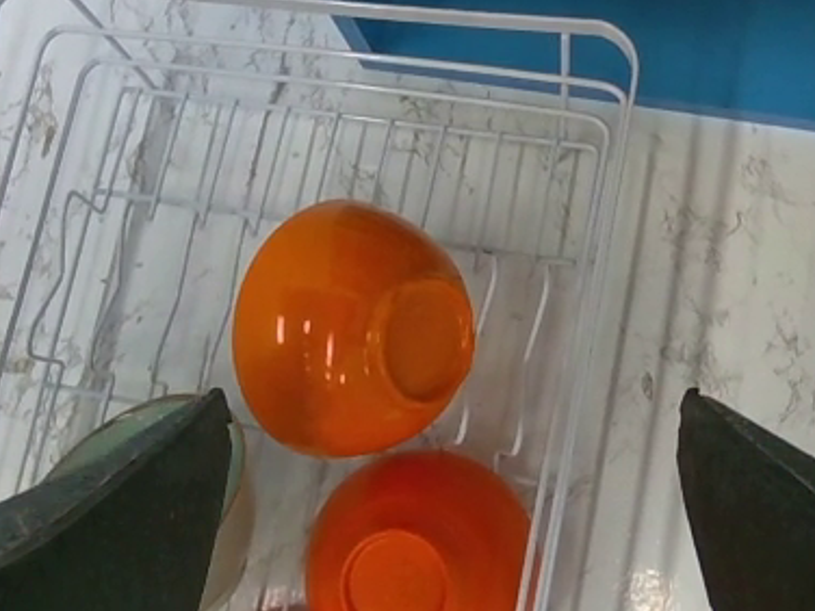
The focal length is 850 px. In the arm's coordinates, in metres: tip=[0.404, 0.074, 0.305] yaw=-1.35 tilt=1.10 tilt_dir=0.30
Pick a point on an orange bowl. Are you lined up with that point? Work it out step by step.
Orange bowl: pixel (415, 553)
Where the gripper would land if lowered straight down: (549, 470)
Error right in the picture ≈ -0.052 m
Error up in the picture ≈ -0.034 m
Picture right, in the arm's axes = (cos(yaw), sin(yaw)) = (cos(-1.35), sin(-1.35)) = (0.219, -0.976)
Picture up, in the arm's axes = (-sin(yaw), cos(yaw)) = (0.976, 0.219)
Move = error right × picture right + error up × picture up = -0.052 × (0.219, -0.976) + (-0.034) × (0.976, 0.219) = (-0.045, 0.043) m
Target = tip + move = (0.404, 0.074) + (-0.045, 0.043) = (0.359, 0.117) m
Distance to move = √((-0.045)² + 0.043²) = 0.062 m
Lined up (within 0.02 m)? 0.062 ≥ 0.02, so no
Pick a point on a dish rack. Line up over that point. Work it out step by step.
Dish rack: pixel (141, 126)
Where the gripper would land if lowered straight down: (549, 470)
Error right in the picture ≈ -0.234 m
Error up in the picture ≈ 0.202 m
Picture right, in the arm's axes = (cos(yaw), sin(yaw)) = (cos(-1.35), sin(-1.35)) = (0.219, -0.976)
Picture up, in the arm's axes = (-sin(yaw), cos(yaw)) = (0.976, 0.219)
Move = error right × picture right + error up × picture up = -0.234 × (0.219, -0.976) + 0.202 × (0.976, 0.219) = (0.146, 0.273) m
Target = tip + move = (0.404, 0.074) + (0.146, 0.273) = (0.550, 0.347) m
Distance to move = √(0.146² + 0.273²) = 0.310 m
Lined up before the move (within 0.02 m)? 0.310 ≥ 0.02, so no
